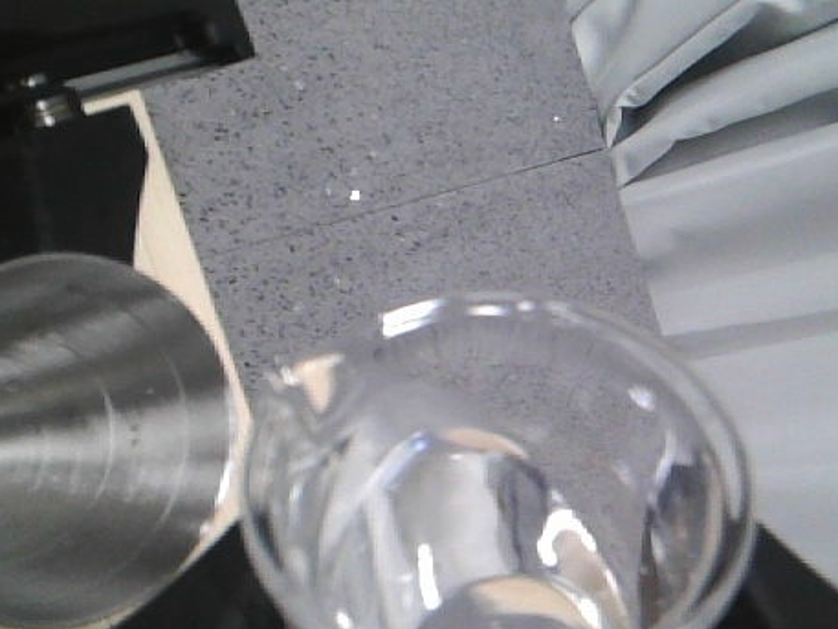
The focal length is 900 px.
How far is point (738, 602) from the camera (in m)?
0.09
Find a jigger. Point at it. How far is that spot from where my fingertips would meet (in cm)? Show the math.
Where the fingertips would meet: at (506, 532), depth ≈ 11.7 cm
Jigger: at (72, 404), depth ≈ 12.6 cm
Forward = object depth - fingertip depth = 12.6 - 11.7 = 0.9 cm
Right of the fingertips ≈ -6.1 cm
Down from the fingertips ≈ -1.6 cm
Distance = √(forward² + right² + down²) = √(0.9² + (-6.1)² + (-1.6)²) = 6.4 cm
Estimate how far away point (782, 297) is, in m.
0.56
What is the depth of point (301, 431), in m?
0.10
